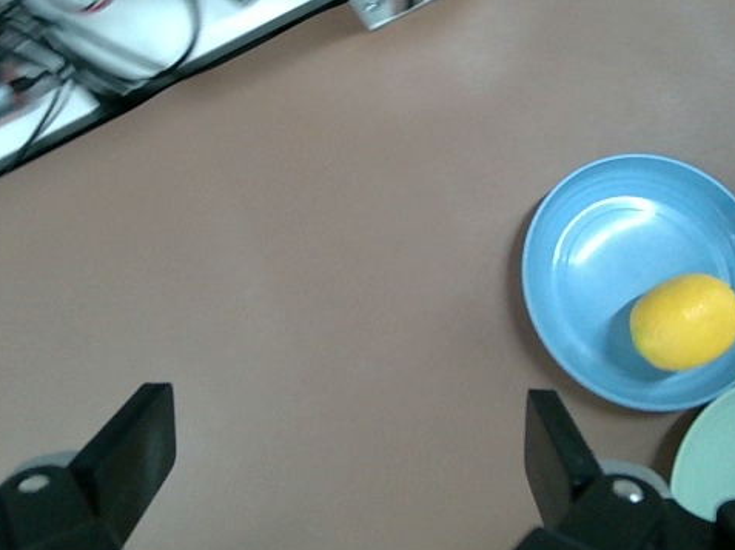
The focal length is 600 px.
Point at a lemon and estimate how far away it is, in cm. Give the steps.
Location: (686, 322)
Edge pixels: (672, 280), (700, 365)
Apparent size = sqrt((700 - 672)**2 + (365 - 280)**2) = 89 px
True size ~ 6.1 cm
Depth = focal length * true size / apparent size = 600 * 6.1 / 89 = 41.1 cm
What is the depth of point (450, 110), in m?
0.52
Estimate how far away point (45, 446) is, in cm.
44.3
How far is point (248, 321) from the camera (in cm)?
47.0
